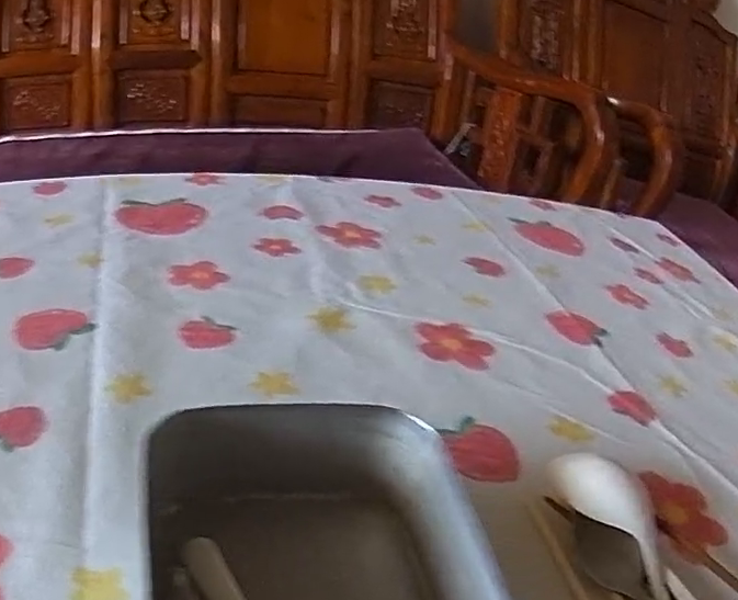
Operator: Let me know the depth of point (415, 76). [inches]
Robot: approximately 53.0 in
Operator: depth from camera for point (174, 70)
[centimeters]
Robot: approximately 121.1 cm
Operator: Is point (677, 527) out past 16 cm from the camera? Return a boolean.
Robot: true
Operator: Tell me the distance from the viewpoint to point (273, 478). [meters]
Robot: approximately 0.293 m
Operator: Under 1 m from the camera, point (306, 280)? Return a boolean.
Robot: true
